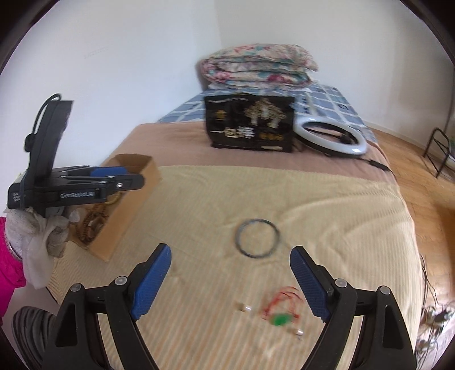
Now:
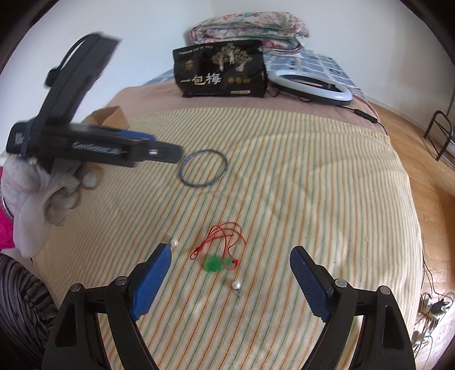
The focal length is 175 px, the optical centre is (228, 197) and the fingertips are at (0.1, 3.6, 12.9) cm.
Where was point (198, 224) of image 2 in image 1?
[263, 291]
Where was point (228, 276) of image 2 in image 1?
[292, 327]
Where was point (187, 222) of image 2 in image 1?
[254, 290]
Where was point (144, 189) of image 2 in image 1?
[204, 258]
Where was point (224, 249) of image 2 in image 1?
[287, 308]
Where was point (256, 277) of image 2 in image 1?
[311, 324]
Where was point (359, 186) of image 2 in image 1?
[377, 243]
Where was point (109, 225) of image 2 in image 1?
[170, 293]
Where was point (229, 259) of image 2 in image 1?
[292, 315]
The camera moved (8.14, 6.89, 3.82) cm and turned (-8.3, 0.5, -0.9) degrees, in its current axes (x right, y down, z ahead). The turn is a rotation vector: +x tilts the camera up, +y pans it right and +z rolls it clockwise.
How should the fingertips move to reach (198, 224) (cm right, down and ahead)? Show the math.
Match in image 1: (263, 291)
Lens distortion: too large to triangulate
Estimated depth: about 19.8 cm
Right of the camera = (x - centre x) * depth / focal length = (198 - 228) * 19.8 / 175 = -3.4 cm
Down from the camera = (y - centre y) * depth / focal length = (224 - 197) * 19.8 / 175 = 3.1 cm
From the fingertips = (right, down, depth) - fingertips = (-3.4, 3.1, 19.8) - (0.1, 3.6, 12.9) = (-3.5, -0.5, 6.9) cm
Would the fingertips close on that exact spot? no
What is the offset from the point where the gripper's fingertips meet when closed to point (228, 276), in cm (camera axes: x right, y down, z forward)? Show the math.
Match in image 1: (292, 327)
Lens distortion: too large to triangulate
Estimated depth: about 16.2 cm
Right of the camera: about 0.0 cm
Down from the camera: about 7.9 cm
From the fingertips = (right, down, depth) - fingertips = (0.0, 7.9, 16.2) - (0.1, 3.6, 12.9) = (-0.1, 4.3, 3.3) cm
Would the fingertips close on that exact spot? no
